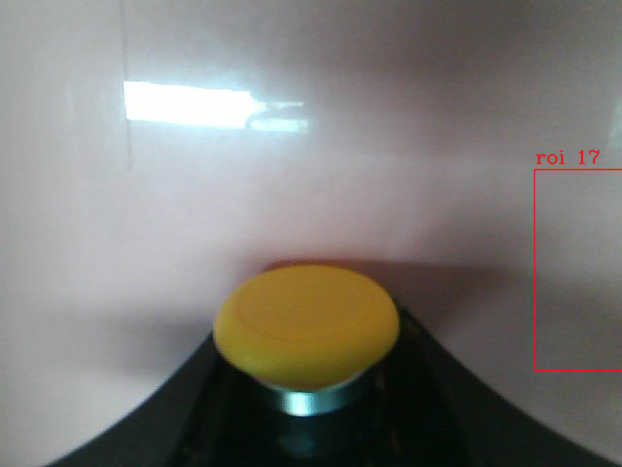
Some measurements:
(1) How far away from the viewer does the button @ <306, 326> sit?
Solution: Approximately 9.2 centimeters.
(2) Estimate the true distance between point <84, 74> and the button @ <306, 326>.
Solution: Approximately 7.7 centimeters.
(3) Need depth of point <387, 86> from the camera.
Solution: Approximately 10.7 centimeters.
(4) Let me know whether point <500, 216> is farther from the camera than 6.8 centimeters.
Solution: Yes.
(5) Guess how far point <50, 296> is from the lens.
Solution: Approximately 12.8 centimeters.
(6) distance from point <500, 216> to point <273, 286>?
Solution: Approximately 5.6 centimeters.
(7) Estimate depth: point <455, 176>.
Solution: Approximately 11.2 centimeters.
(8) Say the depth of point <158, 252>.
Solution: Approximately 12.3 centimeters.
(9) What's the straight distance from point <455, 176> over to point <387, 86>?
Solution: Approximately 2.6 centimeters.
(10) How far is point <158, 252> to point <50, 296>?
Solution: Approximately 3.3 centimeters.
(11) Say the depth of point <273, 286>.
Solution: Approximately 10.6 centimeters.
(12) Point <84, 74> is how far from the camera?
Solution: Approximately 11.1 centimeters.
